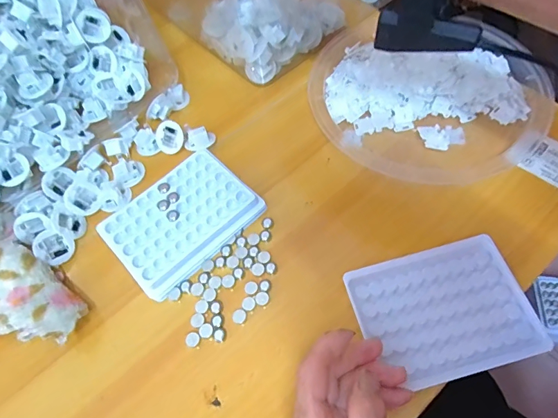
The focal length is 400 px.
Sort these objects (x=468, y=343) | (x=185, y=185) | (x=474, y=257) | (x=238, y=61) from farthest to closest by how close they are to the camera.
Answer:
(x=238, y=61) → (x=185, y=185) → (x=474, y=257) → (x=468, y=343)

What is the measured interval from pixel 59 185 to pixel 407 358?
350 mm

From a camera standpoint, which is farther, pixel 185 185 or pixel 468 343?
pixel 185 185

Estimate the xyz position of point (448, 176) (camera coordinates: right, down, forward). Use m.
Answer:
(0.156, -0.030, 0.368)

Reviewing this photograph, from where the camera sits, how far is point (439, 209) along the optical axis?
359 millimetres

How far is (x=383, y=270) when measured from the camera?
33.6 centimetres

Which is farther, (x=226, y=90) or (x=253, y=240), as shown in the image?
(x=226, y=90)

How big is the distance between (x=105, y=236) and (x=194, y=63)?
22.9cm

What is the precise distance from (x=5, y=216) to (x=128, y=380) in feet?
0.618

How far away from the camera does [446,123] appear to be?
40.1cm

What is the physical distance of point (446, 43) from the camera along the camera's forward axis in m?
0.277

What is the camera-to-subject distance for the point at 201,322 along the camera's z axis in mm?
326

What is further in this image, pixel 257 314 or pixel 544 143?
pixel 544 143

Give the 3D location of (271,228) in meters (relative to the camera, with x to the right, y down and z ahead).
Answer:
(-0.007, 0.018, 0.369)

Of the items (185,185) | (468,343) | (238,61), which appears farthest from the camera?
(238,61)

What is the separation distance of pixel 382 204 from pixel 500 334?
138 mm

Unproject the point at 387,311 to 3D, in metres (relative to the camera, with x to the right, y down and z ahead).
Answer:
(0.087, 0.082, 0.321)

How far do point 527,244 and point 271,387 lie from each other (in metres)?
0.246

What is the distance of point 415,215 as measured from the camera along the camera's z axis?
35.9 centimetres

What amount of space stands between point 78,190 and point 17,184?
5.5 centimetres

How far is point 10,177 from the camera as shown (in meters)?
0.372

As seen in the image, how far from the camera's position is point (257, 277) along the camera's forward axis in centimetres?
34.8

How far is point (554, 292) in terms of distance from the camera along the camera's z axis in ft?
2.200
